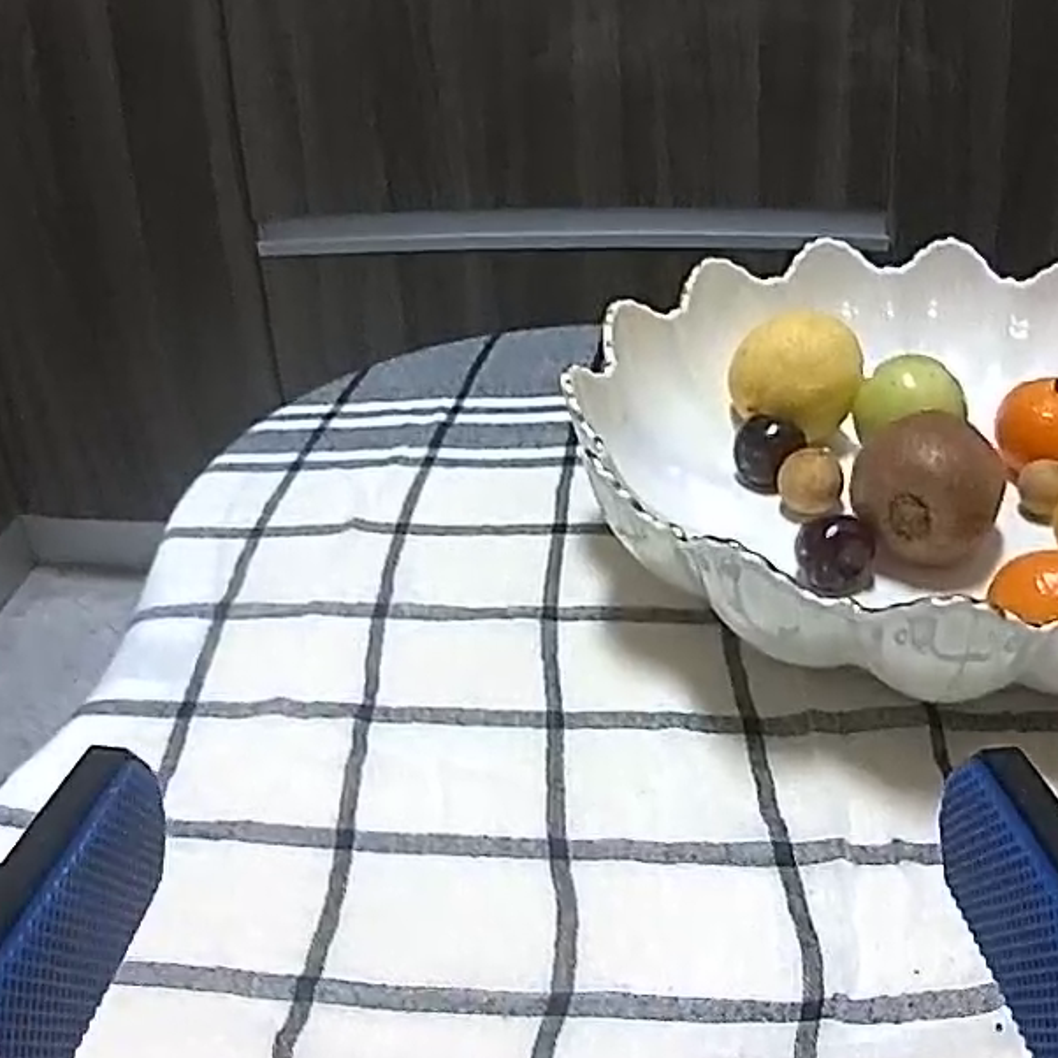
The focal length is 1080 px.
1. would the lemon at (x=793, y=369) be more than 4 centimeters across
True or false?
True
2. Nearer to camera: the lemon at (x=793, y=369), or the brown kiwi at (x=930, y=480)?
The brown kiwi is the nearer one.
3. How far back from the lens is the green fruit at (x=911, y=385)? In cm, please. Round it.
The camera is 41 centimeters from the green fruit at (x=911, y=385).
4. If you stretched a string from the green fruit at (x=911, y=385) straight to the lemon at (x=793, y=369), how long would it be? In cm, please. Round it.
Around 5 centimeters, point to point.
